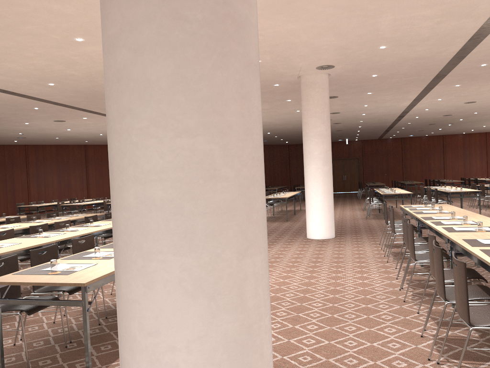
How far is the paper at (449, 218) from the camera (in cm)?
646.4
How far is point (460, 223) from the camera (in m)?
5.83
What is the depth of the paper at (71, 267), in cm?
395.9
